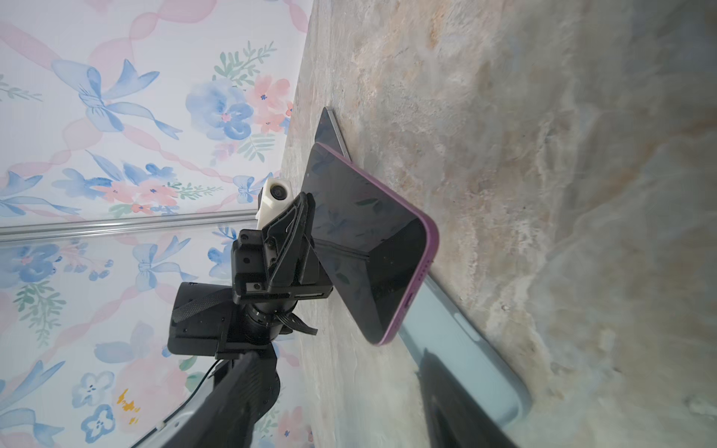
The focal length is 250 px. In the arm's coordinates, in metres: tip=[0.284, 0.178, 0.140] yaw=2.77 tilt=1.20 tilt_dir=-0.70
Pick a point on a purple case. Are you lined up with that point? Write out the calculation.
Purple case: pixel (431, 230)
Where the gripper would land, going straight down: (540, 304)
Error right in the picture ≈ -0.005 m
Error up in the picture ≈ 0.045 m
Picture right, in the arm's axes = (cos(yaw), sin(yaw)) = (cos(2.77), sin(2.77)) = (-0.932, 0.363)
Picture up, in the arm's axes = (-sin(yaw), cos(yaw)) = (-0.363, -0.932)
Move = error right * picture right + error up * picture up = -0.005 * (-0.932, 0.363) + 0.045 * (-0.363, -0.932) = (-0.012, -0.044) m
Target = tip + move = (0.284, 0.178) + (-0.012, -0.044) = (0.272, 0.134) m
Length of the move = sqrt((-0.012)^2 + (-0.044)^2) = 0.046 m
Lined up (within 0.02 m)? 0.046 >= 0.02, so no
